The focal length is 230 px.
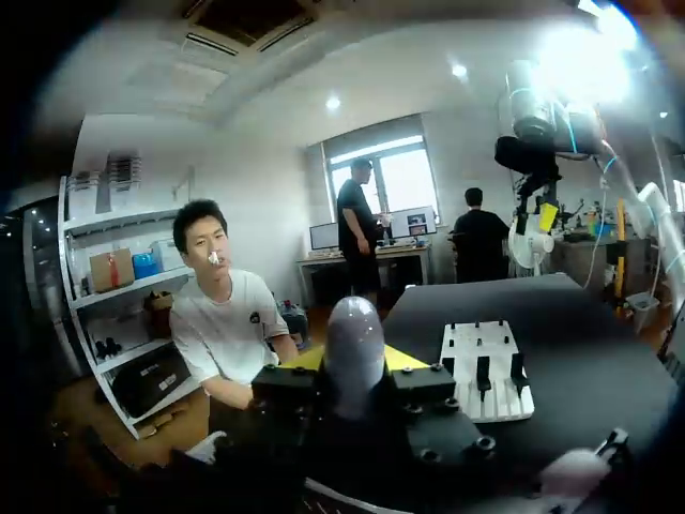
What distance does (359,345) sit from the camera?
84 millimetres

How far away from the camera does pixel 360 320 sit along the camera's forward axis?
9.1cm

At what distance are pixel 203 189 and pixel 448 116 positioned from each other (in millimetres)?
3171

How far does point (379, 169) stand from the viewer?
10.157 feet

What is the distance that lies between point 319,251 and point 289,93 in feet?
7.136

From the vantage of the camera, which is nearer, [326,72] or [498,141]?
[498,141]

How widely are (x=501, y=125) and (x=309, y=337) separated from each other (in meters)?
3.592

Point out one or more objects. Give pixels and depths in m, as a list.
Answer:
- closed case (355, 335): 0.087 m

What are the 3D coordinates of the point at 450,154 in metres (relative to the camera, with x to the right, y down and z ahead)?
(1.307, -1.435, 2.572)

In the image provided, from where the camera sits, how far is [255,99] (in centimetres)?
177.2

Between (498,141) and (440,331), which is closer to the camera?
(498,141)

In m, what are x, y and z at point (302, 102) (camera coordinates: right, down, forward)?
(-0.573, -1.826, 2.061)

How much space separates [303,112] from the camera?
7.512 feet

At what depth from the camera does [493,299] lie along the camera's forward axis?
588 mm

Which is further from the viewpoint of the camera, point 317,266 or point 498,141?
point 317,266

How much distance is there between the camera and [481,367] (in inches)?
11.00

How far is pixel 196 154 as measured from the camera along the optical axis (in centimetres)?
175.6

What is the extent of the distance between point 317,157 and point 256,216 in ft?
5.096
